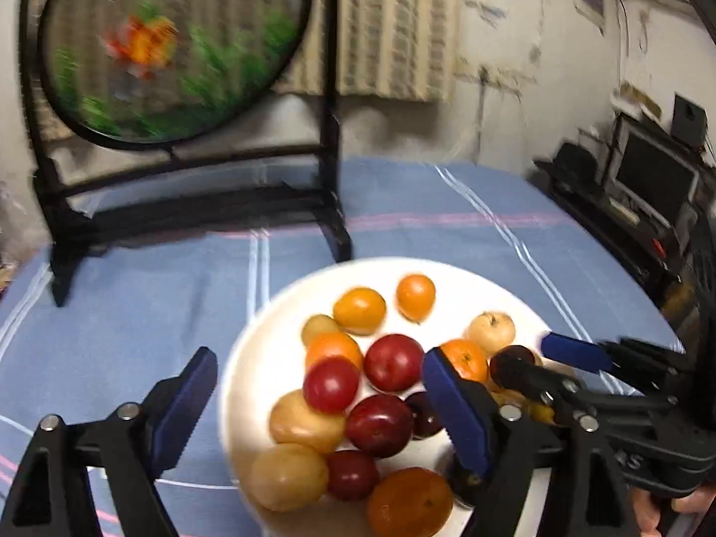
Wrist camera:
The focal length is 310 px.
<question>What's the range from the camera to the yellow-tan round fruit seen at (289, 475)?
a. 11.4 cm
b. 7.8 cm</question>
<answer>a</answer>
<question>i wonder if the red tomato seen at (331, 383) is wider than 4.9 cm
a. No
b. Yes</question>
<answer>a</answer>
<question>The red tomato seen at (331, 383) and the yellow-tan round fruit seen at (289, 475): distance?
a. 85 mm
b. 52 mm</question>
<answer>b</answer>
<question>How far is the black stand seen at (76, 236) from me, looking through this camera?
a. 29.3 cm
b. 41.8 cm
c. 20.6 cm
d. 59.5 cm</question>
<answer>a</answer>
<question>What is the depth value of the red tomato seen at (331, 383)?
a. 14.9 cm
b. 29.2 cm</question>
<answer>a</answer>
